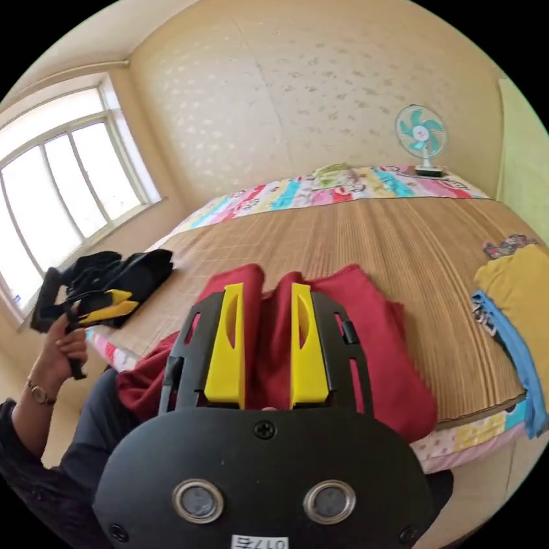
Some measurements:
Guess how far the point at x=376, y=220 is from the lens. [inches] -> The depth is 20.9 in.
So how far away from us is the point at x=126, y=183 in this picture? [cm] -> The depth is 135.1 cm.
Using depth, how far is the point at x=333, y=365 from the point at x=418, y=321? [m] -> About 0.278 m.
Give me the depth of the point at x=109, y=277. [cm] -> Its depth is about 58.7 cm.
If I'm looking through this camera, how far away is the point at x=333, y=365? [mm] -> I'd say 67 mm.
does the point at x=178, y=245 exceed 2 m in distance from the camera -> No.
